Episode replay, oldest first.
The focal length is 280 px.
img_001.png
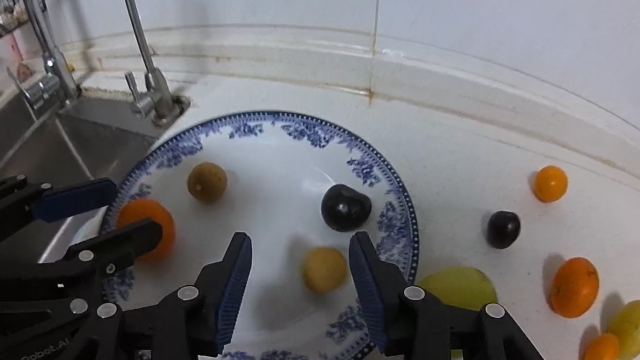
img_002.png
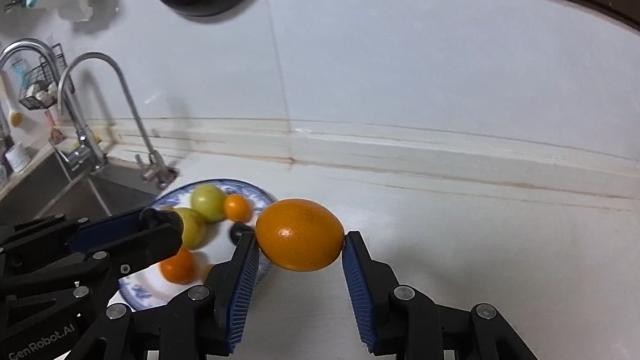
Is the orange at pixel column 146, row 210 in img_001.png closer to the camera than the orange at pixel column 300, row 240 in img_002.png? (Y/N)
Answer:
N
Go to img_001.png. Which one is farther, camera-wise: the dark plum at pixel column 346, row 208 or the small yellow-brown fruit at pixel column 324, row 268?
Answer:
dark plum
